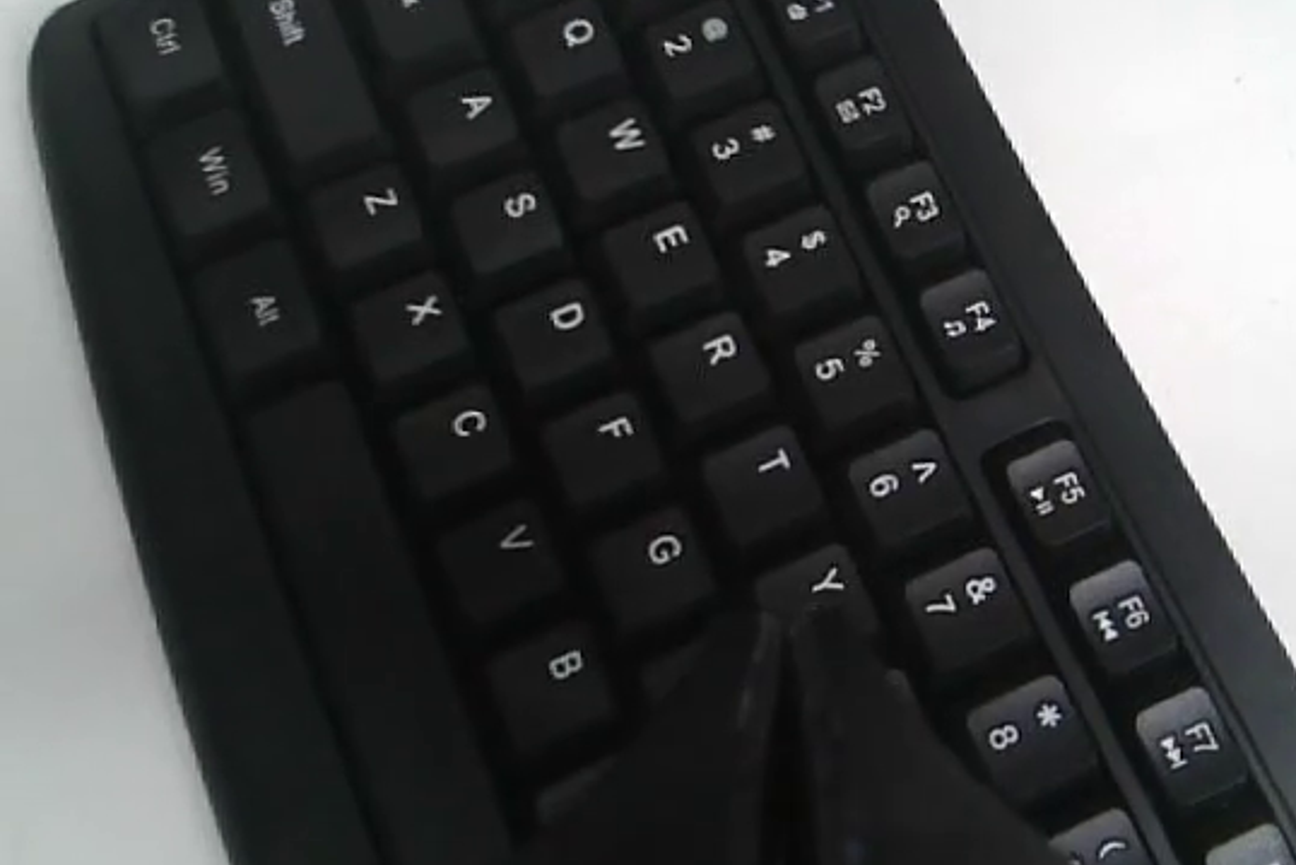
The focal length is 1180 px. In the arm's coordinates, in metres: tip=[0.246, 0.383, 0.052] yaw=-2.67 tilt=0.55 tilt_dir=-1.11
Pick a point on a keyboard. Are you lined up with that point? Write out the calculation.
Keyboard: pixel (574, 280)
Going straight down, the gripper lands at: (771, 733)
Gap right in the picture ≈ -0.031 m
Gap up in the picture ≈ 0.065 m
Picture right, in the arm's axes = (cos(yaw), sin(yaw)) = (cos(-2.67), sin(-2.67)) = (-0.891, -0.454)
Picture up, in the arm's axes = (-sin(yaw), cos(yaw)) = (0.454, -0.891)
Move = gap right × picture right + gap up × picture up = -0.031 × (-0.891, -0.454) + 0.065 × (0.454, -0.891) = (0.057, -0.044) m
Goal = tip + move = (0.246, 0.383) + (0.057, -0.044) = (0.303, 0.339) m
Distance to move = √(0.057² + (-0.044)²) = 0.072 m
Lined up (within 0.02 m)? 0.072 ≥ 0.02, so no
